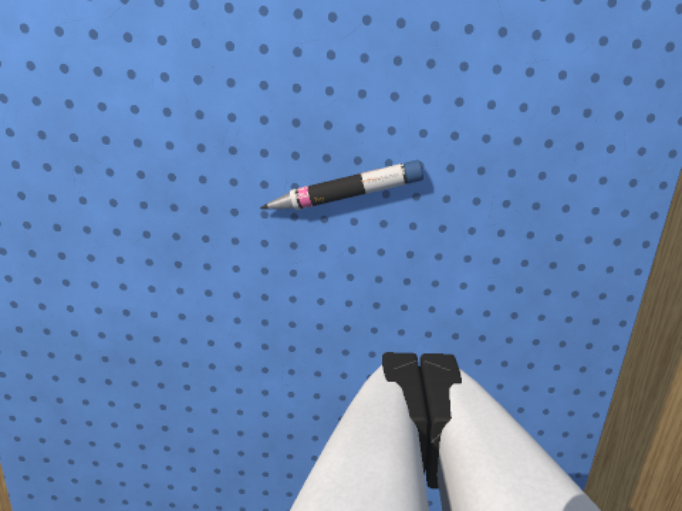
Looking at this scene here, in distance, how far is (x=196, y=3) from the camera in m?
0.280

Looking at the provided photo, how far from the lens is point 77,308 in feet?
1.179

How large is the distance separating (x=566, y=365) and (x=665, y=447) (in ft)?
3.771

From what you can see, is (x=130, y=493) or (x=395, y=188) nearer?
(x=395, y=188)

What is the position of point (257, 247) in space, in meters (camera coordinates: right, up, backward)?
(-0.068, 0.006, -0.328)

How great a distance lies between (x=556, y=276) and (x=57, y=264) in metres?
0.423

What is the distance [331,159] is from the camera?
0.989 feet

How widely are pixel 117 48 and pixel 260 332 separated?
243 mm

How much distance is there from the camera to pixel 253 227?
32.3 cm

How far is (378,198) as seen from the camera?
30.7 cm

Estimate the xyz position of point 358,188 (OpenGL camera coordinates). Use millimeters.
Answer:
(14, 51, -290)

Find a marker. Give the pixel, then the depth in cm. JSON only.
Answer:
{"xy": [350, 186], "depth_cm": 29.0}

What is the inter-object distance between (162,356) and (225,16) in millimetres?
287

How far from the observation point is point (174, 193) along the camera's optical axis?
321mm

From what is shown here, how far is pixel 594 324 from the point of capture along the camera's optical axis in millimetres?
321

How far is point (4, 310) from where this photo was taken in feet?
1.200

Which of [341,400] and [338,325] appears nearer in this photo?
[338,325]
